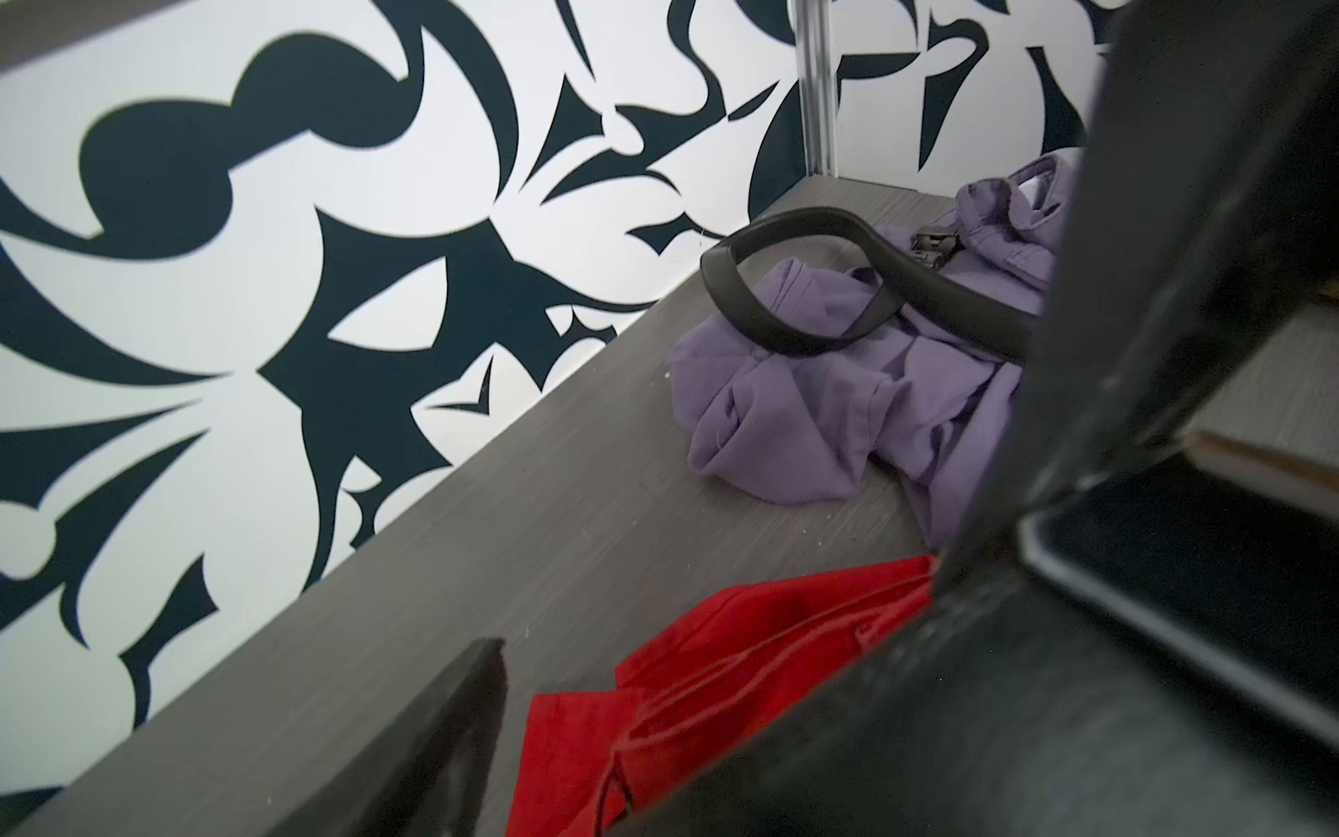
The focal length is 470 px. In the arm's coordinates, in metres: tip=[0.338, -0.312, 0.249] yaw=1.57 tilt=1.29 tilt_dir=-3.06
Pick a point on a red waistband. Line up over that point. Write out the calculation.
Red waistband: pixel (689, 696)
Spot straight below the gripper: (799, 830)
Error right in the image ≈ 0.005 m, after correcting for the viewing angle (in raw pixels, the point is left of the landing spot)
Error up in the image ≈ -0.010 m, after correcting for the viewing angle (in raw pixels, the point is above the landing spot)
Image right, in the arm's axes = (cos(yaw), sin(yaw)) = (cos(1.57), sin(1.57)) = (0.001, 1.000)
Image up, in the arm's axes = (-sin(yaw), cos(yaw)) = (-1.000, 0.001)
Move = error right · image right + error up · image up = 0.005 · (0.001, 1.000) + (-0.010) · (-1.000, 0.001) = (0.010, 0.005) m
New position = tip + move = (0.338, -0.312) + (0.010, 0.005) = (0.348, -0.307) m
Distance to move = √(0.010² + 0.005²) = 0.011 m
Already lined up (within 0.02 m)? 0.011 < 0.02, so yes
